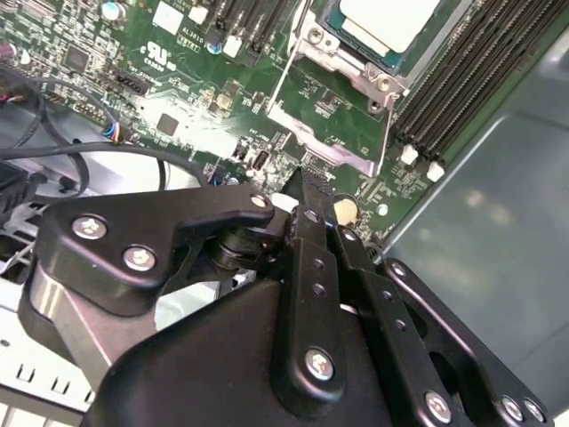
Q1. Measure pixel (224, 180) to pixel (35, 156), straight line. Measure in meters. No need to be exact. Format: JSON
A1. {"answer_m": 0.11}

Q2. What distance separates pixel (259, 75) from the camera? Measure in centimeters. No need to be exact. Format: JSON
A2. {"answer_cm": 20}

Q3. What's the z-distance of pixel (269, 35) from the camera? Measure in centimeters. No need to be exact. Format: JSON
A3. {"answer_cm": 19}

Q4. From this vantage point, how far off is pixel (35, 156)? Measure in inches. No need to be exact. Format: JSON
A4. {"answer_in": 8}

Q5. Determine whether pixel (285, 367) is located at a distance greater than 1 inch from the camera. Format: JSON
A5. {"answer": true}

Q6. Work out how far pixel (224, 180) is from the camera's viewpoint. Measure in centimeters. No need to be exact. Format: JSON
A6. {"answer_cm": 23}

